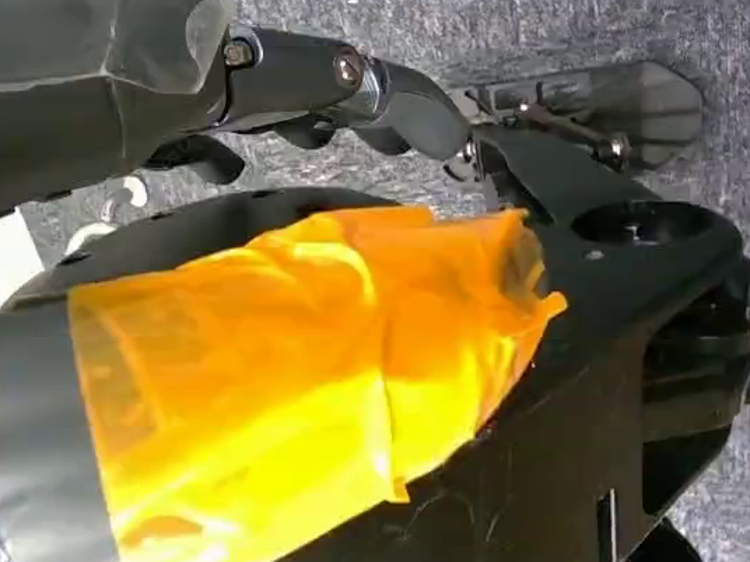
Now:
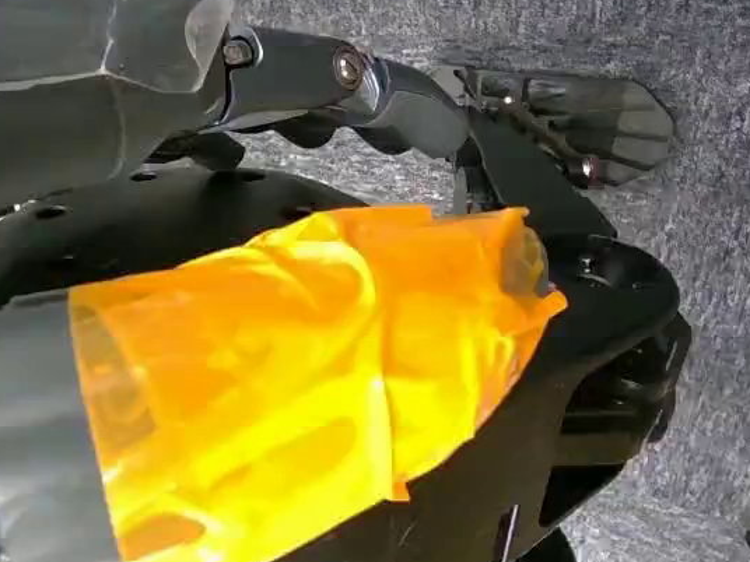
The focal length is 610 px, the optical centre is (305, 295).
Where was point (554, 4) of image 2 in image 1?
[550, 7]
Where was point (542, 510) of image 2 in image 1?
[644, 495]
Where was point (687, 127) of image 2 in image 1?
[717, 94]
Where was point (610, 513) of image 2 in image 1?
[738, 521]
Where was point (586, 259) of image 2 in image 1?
[633, 226]
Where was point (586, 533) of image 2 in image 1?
[716, 548]
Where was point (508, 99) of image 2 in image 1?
[524, 107]
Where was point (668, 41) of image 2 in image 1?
[674, 15]
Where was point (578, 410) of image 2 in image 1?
[658, 376]
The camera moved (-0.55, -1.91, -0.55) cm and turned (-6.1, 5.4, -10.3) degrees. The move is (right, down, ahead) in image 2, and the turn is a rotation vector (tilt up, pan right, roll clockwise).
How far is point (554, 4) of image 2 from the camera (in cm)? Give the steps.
Match in image 1: (550, 7)
Lens distortion: small
With the camera's turn undone = (550, 7) rotated by (6.1, -5.4, 10.3) degrees = (550, -18)
Parallax in y = -18 − 4 = -22 px
Pixels from centre = -18 − 295 = -313 px
Depth = (focal length × move down − pixels from centre × move ahead) / parallax = (610 × (-1.91) − (-313) × (-0.55)) / (-22) = (-1165.1 − 172.15) / (-22) = -1337.25 / (-22) = 60.8 cm
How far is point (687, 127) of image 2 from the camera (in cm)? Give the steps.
Match in image 1: (717, 94)
Lens distortion: small
With the camera's turn undone = (717, 94) rotated by (6.1, -5.4, 10.3) degrees = (684, 105)
Parallax in y = 105 − 127 = -22 px
Pixels from centre = 105 − 295 = -190 px
Depth = (focal length × move down − pixels from centre × move ahead) / parallax = (610 × (-1.91) − (-190) × (-0.55)) / (-22) = (-1165.1 − 104.5) / (-22) = -1269.6 / (-22) = 57.7 cm
